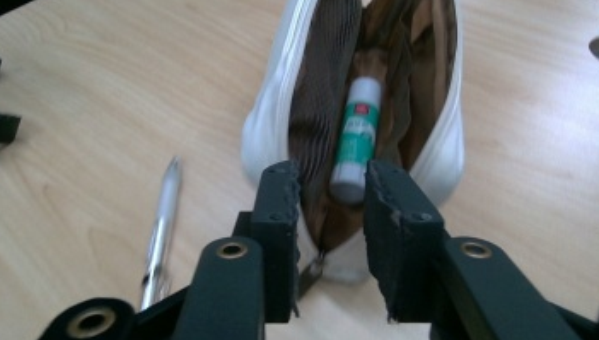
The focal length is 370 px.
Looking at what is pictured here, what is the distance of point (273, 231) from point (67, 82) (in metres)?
0.345

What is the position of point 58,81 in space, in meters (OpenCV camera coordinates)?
(-0.220, -0.081, 0.338)

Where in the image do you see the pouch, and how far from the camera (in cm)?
(277, 74), 15.7 cm

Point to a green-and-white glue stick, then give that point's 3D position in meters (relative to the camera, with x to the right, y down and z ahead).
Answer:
[357, 132], at (0.037, -0.024, 0.236)

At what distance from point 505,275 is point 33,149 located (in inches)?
13.16

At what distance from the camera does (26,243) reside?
0.789 feet

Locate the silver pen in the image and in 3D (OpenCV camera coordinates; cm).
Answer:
(157, 221), at (-8.9, 3.2, 23.4)

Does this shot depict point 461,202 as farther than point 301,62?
Yes

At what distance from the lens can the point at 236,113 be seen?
30.0 cm

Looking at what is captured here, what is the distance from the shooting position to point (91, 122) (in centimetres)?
30.4

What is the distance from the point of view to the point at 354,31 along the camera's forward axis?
0.274 metres

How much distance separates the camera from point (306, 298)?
0.210 meters

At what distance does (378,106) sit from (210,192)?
133mm

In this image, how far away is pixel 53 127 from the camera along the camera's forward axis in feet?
0.995

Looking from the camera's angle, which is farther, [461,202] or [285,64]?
[461,202]

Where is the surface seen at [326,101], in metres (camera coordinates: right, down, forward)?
(0.014, -0.036, 0.194)

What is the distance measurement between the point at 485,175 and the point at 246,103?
189 millimetres

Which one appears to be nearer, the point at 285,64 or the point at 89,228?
the point at 285,64

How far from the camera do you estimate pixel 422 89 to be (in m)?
0.196

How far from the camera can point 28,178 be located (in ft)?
0.894
